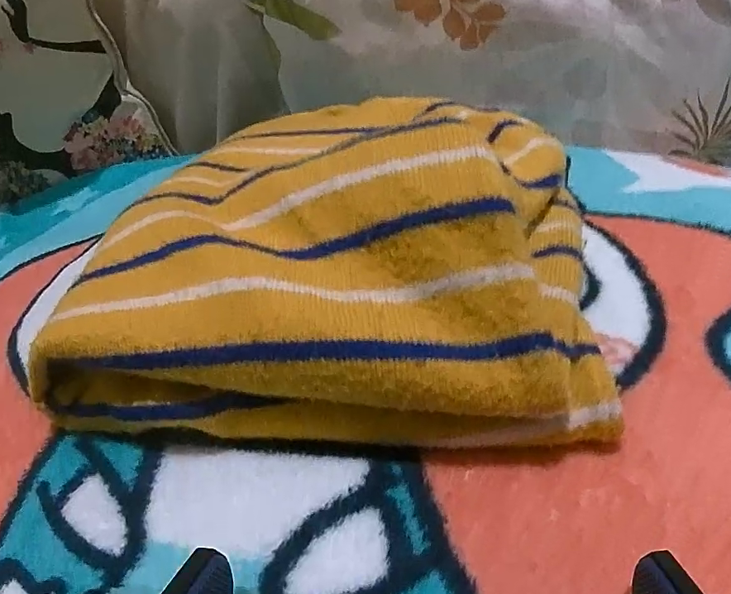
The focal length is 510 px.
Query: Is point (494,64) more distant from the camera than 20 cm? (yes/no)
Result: yes
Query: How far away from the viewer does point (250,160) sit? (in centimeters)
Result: 23.9 cm
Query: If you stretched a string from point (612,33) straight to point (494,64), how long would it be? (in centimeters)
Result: 9.6 cm
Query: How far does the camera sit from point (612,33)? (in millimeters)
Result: 316 mm
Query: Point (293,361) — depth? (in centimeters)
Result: 13.7 cm
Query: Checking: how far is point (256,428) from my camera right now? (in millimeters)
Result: 152 mm
